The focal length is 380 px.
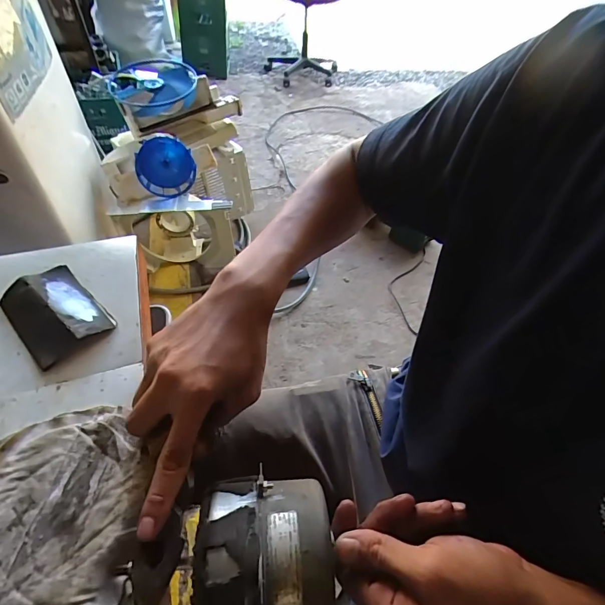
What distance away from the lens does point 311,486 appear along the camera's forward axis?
28.1 centimetres

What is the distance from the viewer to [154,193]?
1.189 metres

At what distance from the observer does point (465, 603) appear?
22.7cm

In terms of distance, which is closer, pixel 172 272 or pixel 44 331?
pixel 44 331

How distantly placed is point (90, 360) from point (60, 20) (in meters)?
1.948

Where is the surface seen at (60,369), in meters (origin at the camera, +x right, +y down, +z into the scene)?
(-0.226, 0.063, 0.355)

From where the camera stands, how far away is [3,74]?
2.423 feet

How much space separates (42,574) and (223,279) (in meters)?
0.244

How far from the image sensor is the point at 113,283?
423 millimetres

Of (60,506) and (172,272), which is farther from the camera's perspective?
(172,272)

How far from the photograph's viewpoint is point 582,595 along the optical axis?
25.4cm

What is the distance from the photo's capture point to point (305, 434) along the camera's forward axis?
494 mm

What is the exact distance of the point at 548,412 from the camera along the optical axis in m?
0.264

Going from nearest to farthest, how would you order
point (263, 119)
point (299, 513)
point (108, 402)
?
point (299, 513) → point (108, 402) → point (263, 119)

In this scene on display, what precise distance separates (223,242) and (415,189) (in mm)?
1139

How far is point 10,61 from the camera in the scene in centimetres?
77.6

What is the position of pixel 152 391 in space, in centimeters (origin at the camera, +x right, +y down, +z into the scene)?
(-11.5, 6.8, 29.1)

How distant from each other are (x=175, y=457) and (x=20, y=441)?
0.473ft

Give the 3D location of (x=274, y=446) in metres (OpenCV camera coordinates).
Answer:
(-0.035, 0.181, 0.477)

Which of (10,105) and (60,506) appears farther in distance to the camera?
(10,105)

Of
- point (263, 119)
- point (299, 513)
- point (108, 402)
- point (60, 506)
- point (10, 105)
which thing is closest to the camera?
point (299, 513)

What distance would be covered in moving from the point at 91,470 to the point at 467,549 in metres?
0.280

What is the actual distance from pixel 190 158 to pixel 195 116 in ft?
0.816
